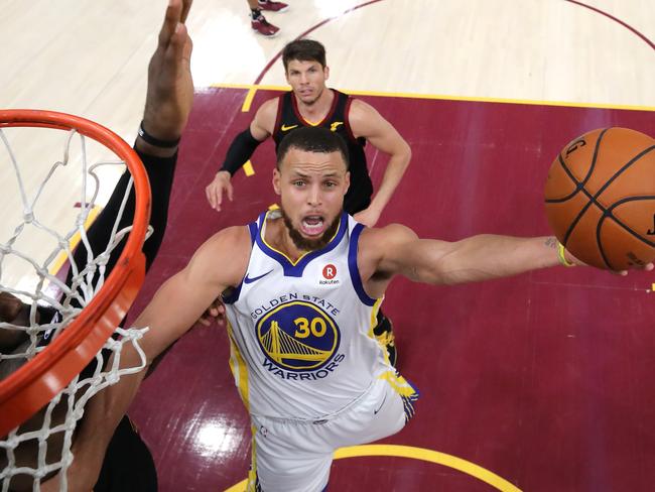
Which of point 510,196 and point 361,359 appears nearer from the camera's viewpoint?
point 361,359

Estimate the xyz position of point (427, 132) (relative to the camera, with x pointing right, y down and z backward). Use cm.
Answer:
(88, -99, -610)

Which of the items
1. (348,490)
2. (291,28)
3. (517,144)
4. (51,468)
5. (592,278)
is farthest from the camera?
(291,28)

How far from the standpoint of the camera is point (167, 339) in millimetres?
2766

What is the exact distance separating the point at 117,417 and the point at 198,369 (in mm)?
2390

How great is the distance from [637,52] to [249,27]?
13.4 ft

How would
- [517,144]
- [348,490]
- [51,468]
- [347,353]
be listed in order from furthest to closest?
[517,144]
[348,490]
[347,353]
[51,468]

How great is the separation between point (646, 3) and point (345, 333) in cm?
649

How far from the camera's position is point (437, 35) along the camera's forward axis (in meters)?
7.42

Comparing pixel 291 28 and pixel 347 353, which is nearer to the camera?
pixel 347 353

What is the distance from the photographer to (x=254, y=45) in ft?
24.5

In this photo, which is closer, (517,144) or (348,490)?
(348,490)

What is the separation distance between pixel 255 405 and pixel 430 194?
2873 mm

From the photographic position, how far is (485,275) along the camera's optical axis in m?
2.69

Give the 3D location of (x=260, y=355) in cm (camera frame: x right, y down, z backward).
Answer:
(-28, 46, -296)

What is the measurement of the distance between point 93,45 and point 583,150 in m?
6.41

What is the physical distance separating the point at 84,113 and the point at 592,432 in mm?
5347

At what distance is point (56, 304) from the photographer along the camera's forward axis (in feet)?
7.20

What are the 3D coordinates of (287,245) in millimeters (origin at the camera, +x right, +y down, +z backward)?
(-168, -2, -2947)

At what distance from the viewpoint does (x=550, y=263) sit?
2.55 meters

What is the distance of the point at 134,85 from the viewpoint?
7109 mm

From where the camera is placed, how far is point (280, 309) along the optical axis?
9.35 ft

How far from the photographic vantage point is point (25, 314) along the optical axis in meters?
2.48
